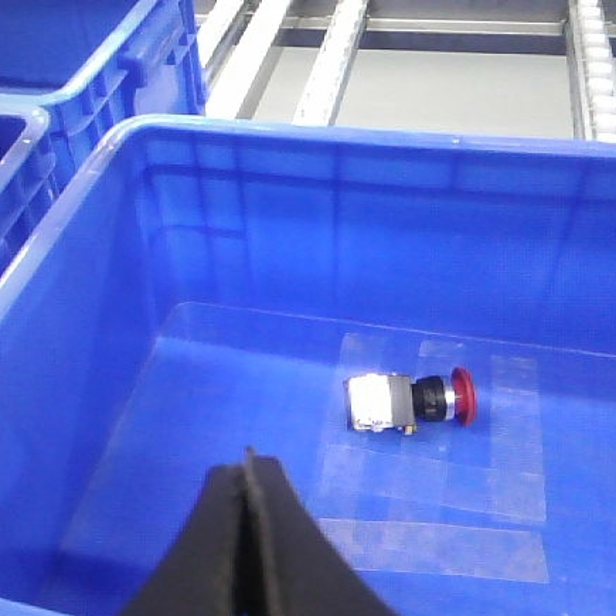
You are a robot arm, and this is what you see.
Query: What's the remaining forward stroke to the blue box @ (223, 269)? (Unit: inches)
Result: about 15.9 inches
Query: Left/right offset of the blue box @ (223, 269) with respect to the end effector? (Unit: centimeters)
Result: left by 1.3 centimeters
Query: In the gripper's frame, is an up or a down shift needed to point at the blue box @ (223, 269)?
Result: down
